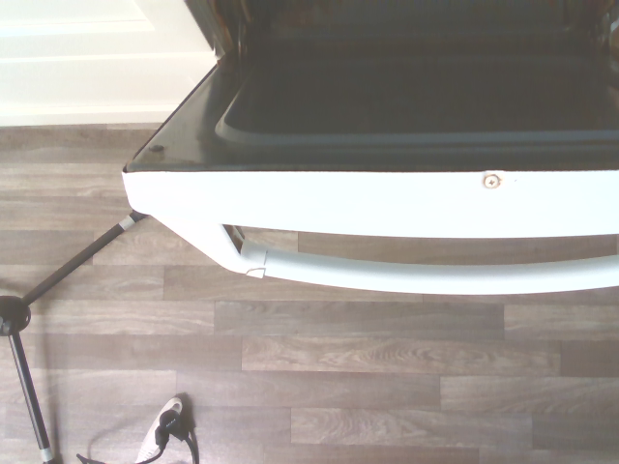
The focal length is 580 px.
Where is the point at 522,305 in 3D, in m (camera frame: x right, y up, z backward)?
(0.376, -0.141, -1.047)

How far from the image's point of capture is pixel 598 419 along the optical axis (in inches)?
40.46

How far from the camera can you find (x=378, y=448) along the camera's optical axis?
1.05 metres

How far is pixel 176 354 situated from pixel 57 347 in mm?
224

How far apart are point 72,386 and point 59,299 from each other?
0.16 metres

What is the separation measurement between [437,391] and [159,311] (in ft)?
1.72

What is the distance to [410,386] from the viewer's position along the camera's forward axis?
105.0 cm

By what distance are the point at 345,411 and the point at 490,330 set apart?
0.972ft

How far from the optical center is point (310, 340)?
3.500ft

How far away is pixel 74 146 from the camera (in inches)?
45.34

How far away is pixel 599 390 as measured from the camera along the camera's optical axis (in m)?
1.03

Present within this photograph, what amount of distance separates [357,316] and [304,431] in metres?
0.23

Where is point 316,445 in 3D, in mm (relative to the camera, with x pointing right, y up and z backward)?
(11, -391, -1054)

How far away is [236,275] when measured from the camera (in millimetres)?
1086

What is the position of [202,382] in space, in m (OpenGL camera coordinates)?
(-0.197, -0.285, -1.075)

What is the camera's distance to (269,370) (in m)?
1.07

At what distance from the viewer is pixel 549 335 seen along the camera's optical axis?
1041 mm

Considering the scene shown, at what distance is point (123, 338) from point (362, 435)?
0.47m
